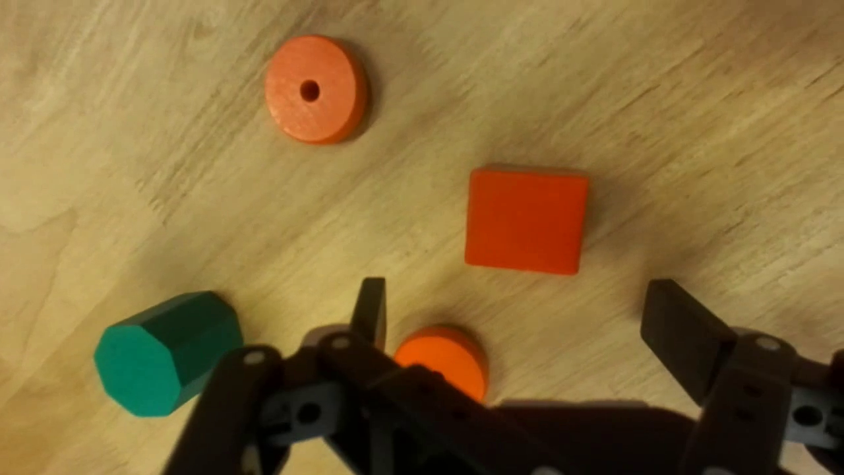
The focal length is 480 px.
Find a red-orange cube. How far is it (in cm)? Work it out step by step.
Pixel: (527, 221)
Opposite edges: (467, 211), (584, 224)
Span in pixels = sqrt((584 - 467)**2 + (224 - 211)**2) = 118 px
Actual span ~ 3.2 cm
Distance = focal length * actual span / span in pixels = 480 * 3.2 / 118 = 13.0 cm
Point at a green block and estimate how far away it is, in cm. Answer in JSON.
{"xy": [168, 357], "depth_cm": 17.4}
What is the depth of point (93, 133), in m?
0.208
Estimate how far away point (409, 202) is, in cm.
17.9
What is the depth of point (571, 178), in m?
0.131
